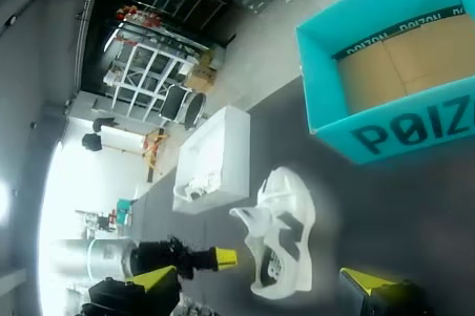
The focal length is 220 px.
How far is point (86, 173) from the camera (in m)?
3.614
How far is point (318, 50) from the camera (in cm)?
41.5
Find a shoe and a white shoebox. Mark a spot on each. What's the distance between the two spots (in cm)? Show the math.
Shoe: pixel (281, 220), depth ≈ 42.3 cm
White shoebox: pixel (201, 178), depth ≈ 73.5 cm
Offset in the image plane ≈ 26.1 cm
Depth offset = 73.5 - 42.3 = 31.2 cm
Total distance = √(offset in the image plane² + depth offset²) = √(26.1² + 31.2²) = 40.7 cm
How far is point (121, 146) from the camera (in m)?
4.209
